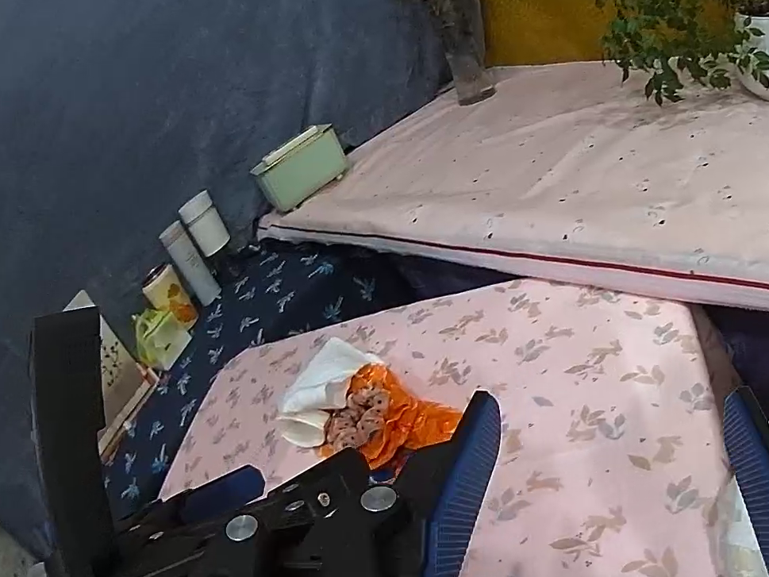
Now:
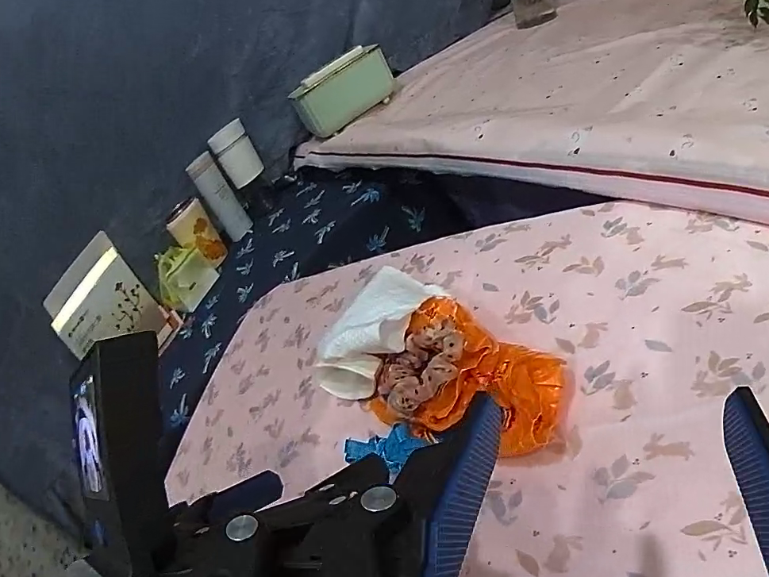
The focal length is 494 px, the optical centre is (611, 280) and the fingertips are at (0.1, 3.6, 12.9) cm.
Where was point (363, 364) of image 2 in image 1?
[316, 418]
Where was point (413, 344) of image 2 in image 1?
[353, 401]
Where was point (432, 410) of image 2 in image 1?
[366, 452]
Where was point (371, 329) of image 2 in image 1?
[319, 390]
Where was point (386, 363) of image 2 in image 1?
[333, 417]
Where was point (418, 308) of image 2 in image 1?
[357, 373]
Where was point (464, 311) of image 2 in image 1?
[393, 375]
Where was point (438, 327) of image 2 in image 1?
[370, 388]
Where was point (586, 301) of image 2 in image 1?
[491, 366]
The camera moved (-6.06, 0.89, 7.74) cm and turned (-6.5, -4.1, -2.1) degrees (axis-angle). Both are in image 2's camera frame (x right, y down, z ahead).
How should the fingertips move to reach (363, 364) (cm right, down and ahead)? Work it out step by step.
Match in image 1: (316, 418)
Lens distortion: too large to triangulate
Depth by eye ≈ 32.0 cm
Right of the camera ≈ -17.8 cm
Down from the camera ≈ 6.0 cm
From the fingertips = (right, down, depth) - fingertips = (-17.8, 6.0, 32.0) - (0.1, 3.6, 12.9) = (-17.9, 2.4, 19.1) cm
Would the fingertips close on that exact spot? no
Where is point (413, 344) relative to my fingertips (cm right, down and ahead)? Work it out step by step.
Match in image 1: (353, 401)
Lens distortion: too large to triangulate
Depth by eye ≈ 32.1 cm
Right of the camera ≈ -13.7 cm
Down from the camera ≈ 4.4 cm
From the fingertips = (right, down, depth) - fingertips = (-13.7, 4.4, 32.1) - (0.1, 3.6, 12.9) = (-13.8, 0.8, 19.2) cm
Would the fingertips close on that exact spot? no
